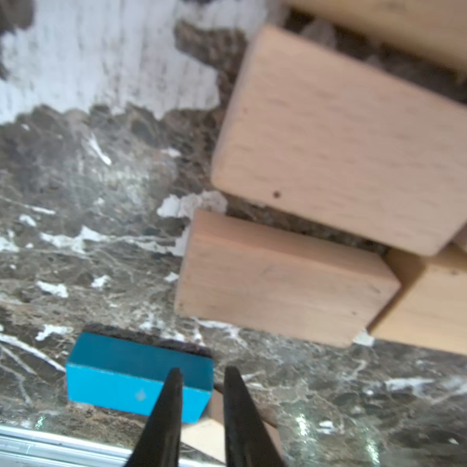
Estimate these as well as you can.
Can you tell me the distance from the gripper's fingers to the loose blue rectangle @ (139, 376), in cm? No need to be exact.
roughly 3 centimetres
